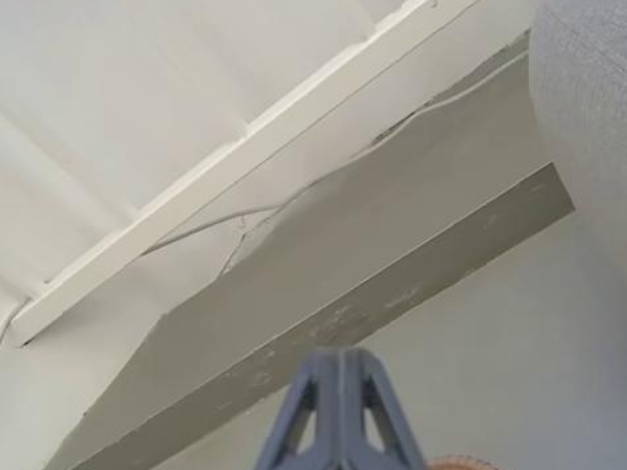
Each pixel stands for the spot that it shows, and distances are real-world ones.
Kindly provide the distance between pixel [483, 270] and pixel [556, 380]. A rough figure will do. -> 19 centimetres
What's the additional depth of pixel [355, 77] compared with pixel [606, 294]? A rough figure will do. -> 17 centimetres
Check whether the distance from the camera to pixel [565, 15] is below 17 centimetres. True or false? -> false
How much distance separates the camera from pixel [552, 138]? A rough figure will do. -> 45 centimetres
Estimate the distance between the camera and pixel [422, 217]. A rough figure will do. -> 79 centimetres
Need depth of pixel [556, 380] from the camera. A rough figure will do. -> 58 centimetres
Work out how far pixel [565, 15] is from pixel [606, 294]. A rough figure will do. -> 32 centimetres
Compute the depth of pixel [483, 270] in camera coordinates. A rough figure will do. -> 75 centimetres
